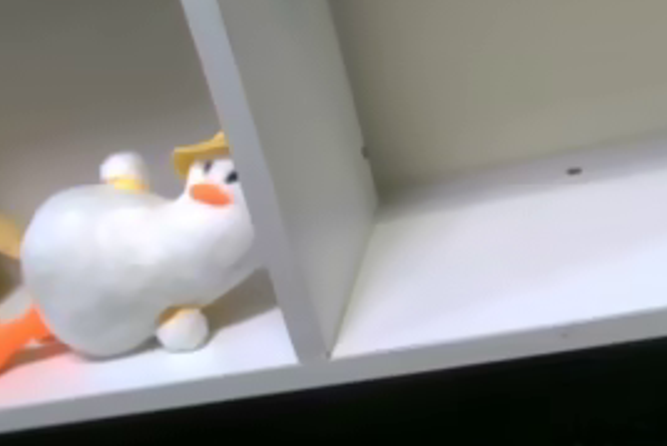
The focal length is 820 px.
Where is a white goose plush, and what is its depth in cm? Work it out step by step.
Location: (135, 255)
Opposite edges: (76, 187), (108, 354)
Span in pixels = √((108 − 76)² + (354 − 187)²) = 170 px
Physical span ≈ 7.4 cm
Distance = focal length × physical span / span in pixels = 820 × 7.4 / 170 = 35.7 cm
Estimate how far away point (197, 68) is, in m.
0.43
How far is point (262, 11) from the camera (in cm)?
31.3
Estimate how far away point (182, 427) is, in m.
0.47
